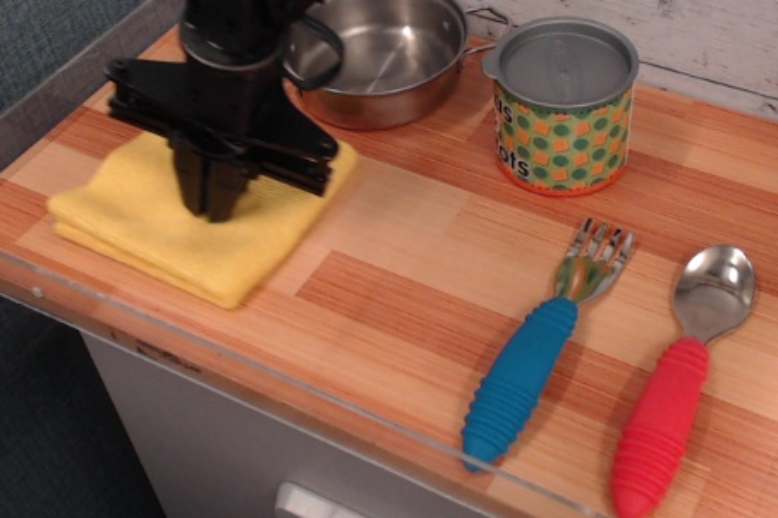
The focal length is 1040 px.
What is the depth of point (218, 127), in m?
0.439
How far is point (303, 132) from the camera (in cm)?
44.6
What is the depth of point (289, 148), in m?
0.441
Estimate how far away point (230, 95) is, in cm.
42.3
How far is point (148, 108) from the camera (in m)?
0.461
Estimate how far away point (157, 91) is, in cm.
44.5
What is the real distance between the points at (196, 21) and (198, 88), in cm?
3.3
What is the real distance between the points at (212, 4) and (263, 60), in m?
0.029
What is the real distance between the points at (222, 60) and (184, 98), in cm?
5.3
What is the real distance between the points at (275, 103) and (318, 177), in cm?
3.7
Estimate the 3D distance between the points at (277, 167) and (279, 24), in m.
0.080
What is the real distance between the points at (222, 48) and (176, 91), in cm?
5.3
